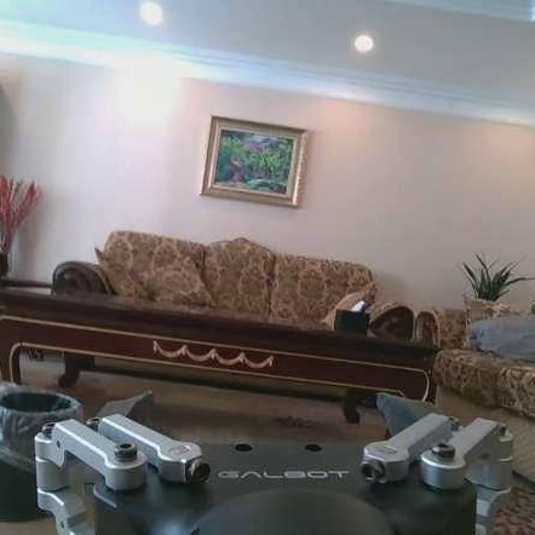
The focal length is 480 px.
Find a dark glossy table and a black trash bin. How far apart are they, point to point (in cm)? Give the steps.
Dark glossy table: pixel (214, 345), depth ≈ 178.9 cm
Black trash bin: pixel (21, 442), depth ≈ 111.0 cm
Offset in the image plane ≈ 44.3 cm
Depth offset = 178.9 − 111.0 = 67.9 cm
Distance = √(offset in the image plane² + depth offset²) = √(44.3² + 67.9²) = 81.1 cm
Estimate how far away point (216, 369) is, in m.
1.790
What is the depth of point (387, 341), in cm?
177.0
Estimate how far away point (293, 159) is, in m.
3.874
